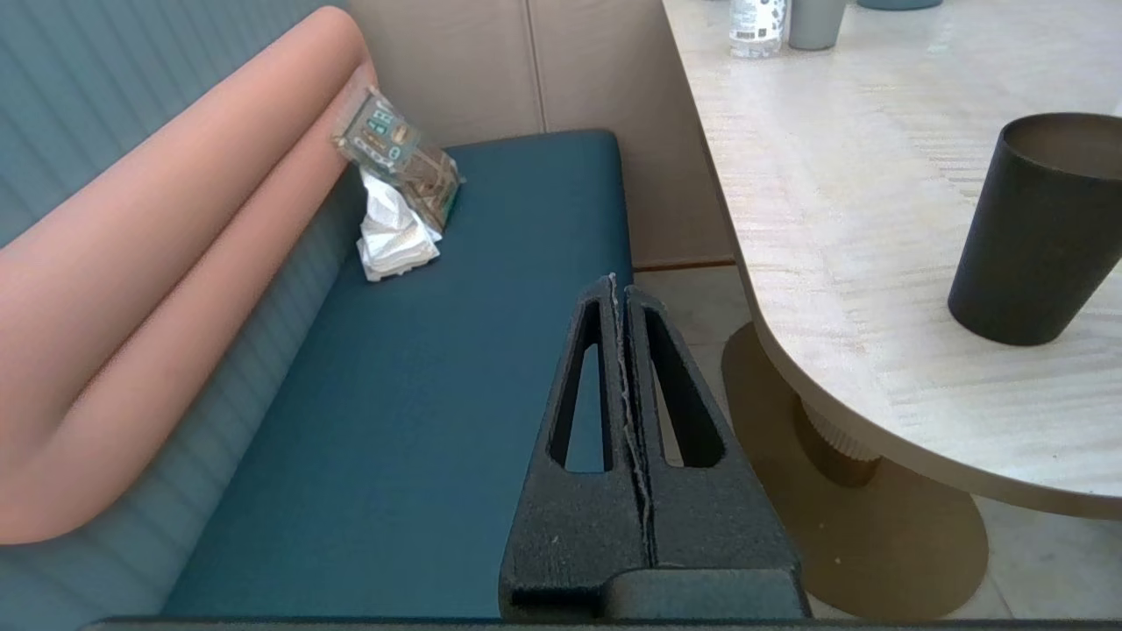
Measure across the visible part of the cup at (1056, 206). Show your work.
Actual span ≈ 13.1 cm
Opposite edges: (1014, 344), (1085, 113)
Span in the image = √((1085 - 1014)² + (344 - 113)²) = 242 px
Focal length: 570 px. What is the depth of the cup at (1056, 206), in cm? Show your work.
Depth = focal length · actual span / span in the image = 570 · 13.1 / 242 = 30.9 cm
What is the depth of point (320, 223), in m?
0.99
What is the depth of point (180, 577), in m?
0.63
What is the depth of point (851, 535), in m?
1.02
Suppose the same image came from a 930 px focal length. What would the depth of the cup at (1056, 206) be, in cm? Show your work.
Depth = focal length · actual span / span in the image = 930 · 13.1 / 242 = 50.3 cm
